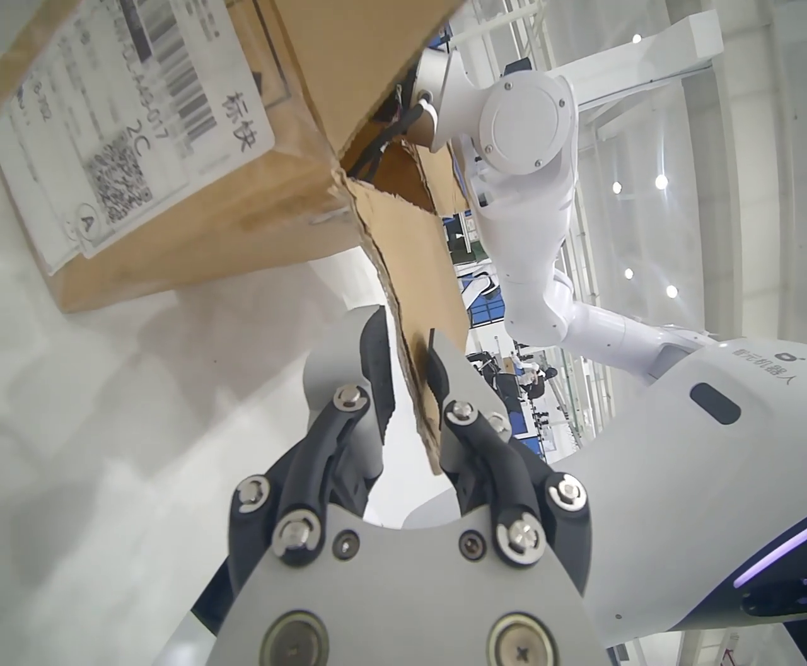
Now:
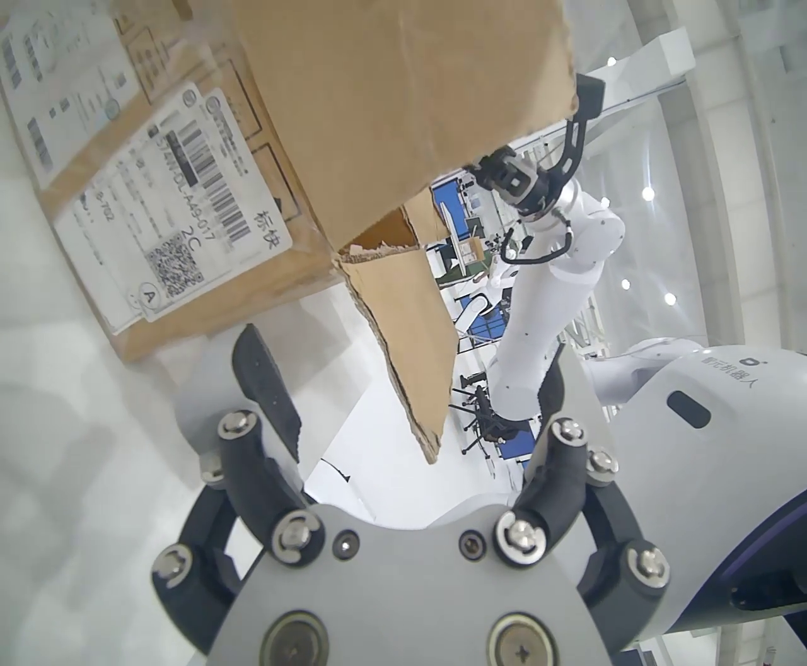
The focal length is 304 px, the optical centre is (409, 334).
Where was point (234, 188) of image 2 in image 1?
[198, 60]
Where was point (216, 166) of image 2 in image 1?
[177, 29]
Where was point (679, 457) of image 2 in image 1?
[701, 455]
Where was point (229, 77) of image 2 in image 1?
out of view
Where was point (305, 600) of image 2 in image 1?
on the gripper
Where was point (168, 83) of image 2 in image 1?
out of view
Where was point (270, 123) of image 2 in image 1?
out of view
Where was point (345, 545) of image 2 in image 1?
on the gripper
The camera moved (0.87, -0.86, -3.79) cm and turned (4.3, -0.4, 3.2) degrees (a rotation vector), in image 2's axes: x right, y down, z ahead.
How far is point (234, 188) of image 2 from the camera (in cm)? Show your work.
In image 1: (198, 60)
Lens distortion: too large to triangulate
Depth by eye: about 12.7 cm
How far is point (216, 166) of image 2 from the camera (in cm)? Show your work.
In image 1: (177, 29)
Lens distortion: too large to triangulate
Depth by eye: about 12.5 cm
